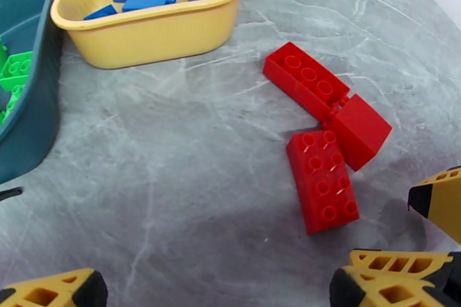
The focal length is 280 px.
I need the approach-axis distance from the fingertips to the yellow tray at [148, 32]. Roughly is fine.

14cm

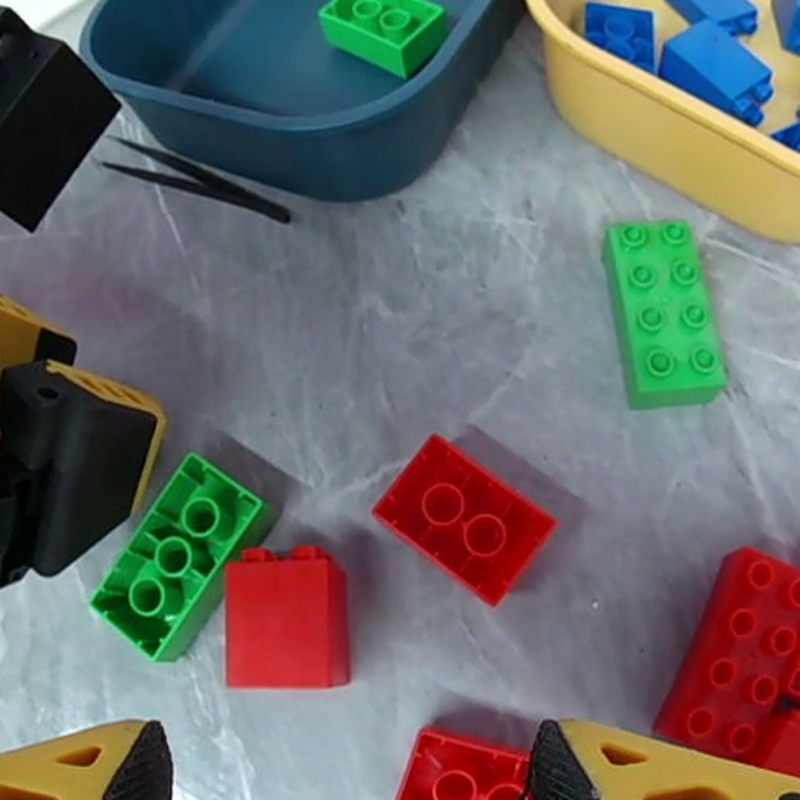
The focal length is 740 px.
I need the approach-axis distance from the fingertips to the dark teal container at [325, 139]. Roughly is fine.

19cm

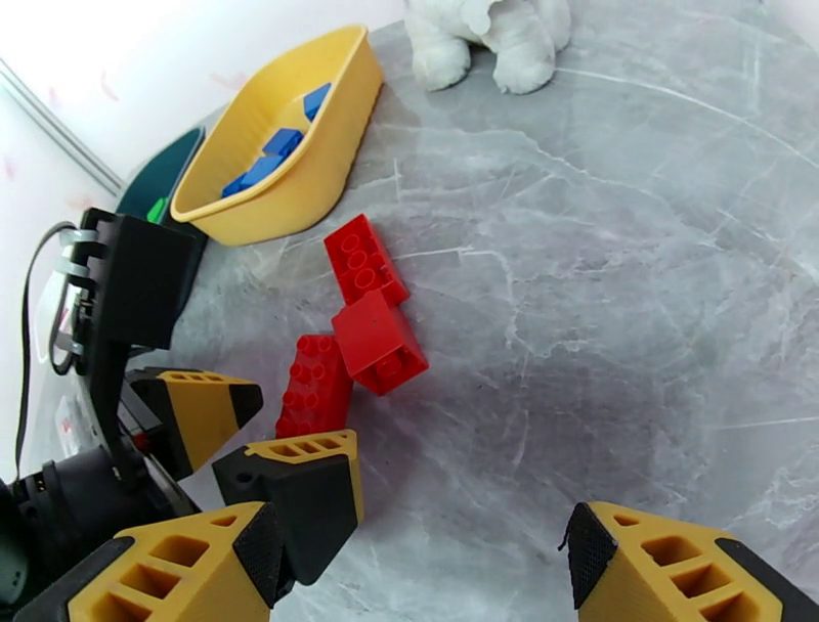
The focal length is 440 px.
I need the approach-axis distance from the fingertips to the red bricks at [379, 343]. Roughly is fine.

12cm

